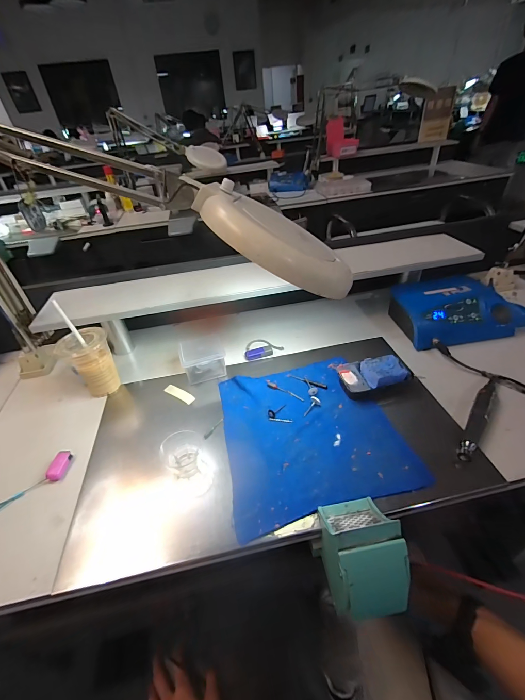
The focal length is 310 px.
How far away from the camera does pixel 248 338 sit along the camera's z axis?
0.757 metres

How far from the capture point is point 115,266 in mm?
1694

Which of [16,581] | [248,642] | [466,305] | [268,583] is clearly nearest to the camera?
[16,581]

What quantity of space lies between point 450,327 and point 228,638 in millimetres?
917

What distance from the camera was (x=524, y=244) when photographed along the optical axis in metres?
0.805

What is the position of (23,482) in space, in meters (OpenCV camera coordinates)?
(-0.375, 0.208, 0.487)

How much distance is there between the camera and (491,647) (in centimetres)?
40.8

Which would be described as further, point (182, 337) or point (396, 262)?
point (396, 262)

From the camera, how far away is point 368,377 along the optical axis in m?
0.580

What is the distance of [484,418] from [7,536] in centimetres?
72.9

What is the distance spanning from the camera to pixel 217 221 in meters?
0.348

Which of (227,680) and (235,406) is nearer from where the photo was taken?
(235,406)

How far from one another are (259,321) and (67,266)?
136.0 centimetres

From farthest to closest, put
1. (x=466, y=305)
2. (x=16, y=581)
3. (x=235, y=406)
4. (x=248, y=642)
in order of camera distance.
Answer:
(x=248, y=642)
(x=466, y=305)
(x=235, y=406)
(x=16, y=581)

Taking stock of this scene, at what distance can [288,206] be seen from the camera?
182.7cm

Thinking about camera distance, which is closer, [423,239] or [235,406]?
[235,406]

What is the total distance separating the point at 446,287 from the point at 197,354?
58.3 cm

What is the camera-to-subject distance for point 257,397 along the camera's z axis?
1.915ft

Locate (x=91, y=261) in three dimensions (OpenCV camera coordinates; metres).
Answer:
(-0.909, -0.469, 1.644)

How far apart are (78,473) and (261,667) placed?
2.281 feet

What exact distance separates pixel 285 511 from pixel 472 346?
615mm

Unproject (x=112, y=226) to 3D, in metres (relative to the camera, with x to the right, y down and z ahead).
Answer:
(-0.779, -0.640, 1.608)

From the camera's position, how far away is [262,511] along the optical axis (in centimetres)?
42.2
